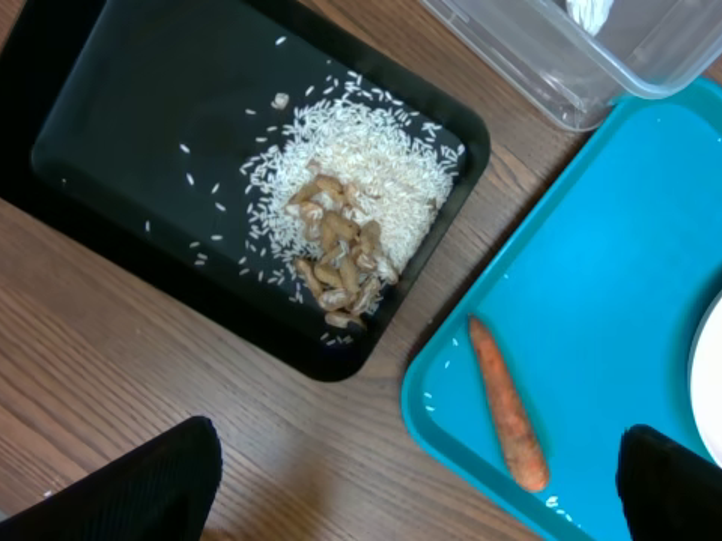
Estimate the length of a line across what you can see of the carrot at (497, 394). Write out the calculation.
Physical size: about 11.9 cm
Edge pixels: (469, 324), (537, 490)
Apparent size = sqrt((537 - 469)^2 + (490 - 324)^2) = 179 px
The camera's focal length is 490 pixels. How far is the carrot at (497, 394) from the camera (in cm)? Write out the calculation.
Depth = focal length * physical size / apparent size = 490 * 11.9 / 179 = 32.6 cm
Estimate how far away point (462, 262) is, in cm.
33.2
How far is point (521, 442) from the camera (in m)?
0.319
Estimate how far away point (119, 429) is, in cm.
34.3
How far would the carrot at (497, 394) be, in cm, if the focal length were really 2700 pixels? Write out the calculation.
Depth = focal length * physical size / apparent size = 2700 * 11.9 / 179 = 179.5 cm
